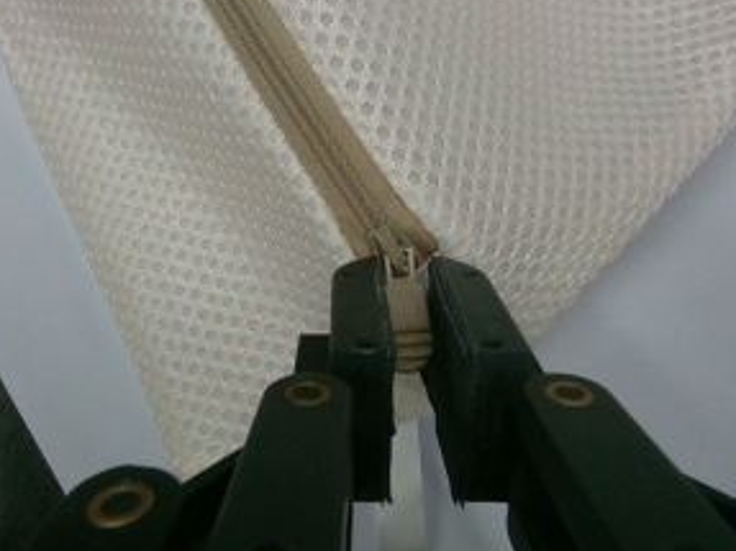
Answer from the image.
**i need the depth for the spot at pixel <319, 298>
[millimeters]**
109 mm

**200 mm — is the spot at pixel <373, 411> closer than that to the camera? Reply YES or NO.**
YES

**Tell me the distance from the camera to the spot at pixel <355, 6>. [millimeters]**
107 mm

